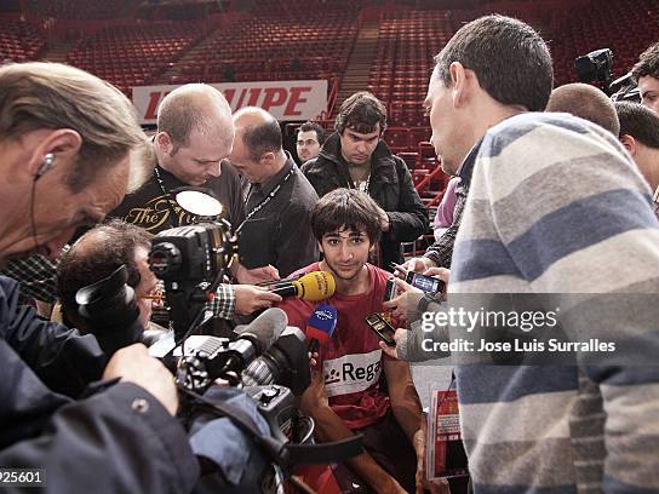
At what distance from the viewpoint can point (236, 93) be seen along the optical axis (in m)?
11.1

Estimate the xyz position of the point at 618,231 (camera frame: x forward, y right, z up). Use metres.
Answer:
(0.68, 0.36, 0.02)

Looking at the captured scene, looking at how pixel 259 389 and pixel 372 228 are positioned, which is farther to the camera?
pixel 372 228

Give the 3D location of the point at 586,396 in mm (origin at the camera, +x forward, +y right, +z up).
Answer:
(749, 356, -207)

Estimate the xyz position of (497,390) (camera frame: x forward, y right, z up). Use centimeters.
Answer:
(84, 26, -22)

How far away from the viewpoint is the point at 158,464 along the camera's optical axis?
2.24 feet

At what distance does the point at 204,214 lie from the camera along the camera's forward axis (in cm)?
111

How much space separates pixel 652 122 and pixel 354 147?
65.5 inches

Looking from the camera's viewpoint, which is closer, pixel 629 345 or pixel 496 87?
pixel 629 345

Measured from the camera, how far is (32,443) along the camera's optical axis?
0.66 metres

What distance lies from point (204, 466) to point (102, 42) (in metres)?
17.2

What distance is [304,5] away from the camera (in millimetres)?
16565

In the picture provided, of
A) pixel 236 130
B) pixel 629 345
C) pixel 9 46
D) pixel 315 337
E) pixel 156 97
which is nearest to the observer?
pixel 629 345

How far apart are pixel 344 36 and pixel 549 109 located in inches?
561

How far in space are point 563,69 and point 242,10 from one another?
10.7 m

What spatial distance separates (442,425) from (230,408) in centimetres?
79

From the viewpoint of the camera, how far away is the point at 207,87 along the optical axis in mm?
2264

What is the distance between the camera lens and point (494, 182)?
2.60ft

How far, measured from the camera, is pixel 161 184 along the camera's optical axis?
7.08ft

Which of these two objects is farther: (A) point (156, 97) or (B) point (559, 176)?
(A) point (156, 97)

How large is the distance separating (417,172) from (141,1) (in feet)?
46.4

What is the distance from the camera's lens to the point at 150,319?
5.64 feet

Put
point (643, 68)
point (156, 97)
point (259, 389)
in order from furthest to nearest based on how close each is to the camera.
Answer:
point (156, 97), point (643, 68), point (259, 389)
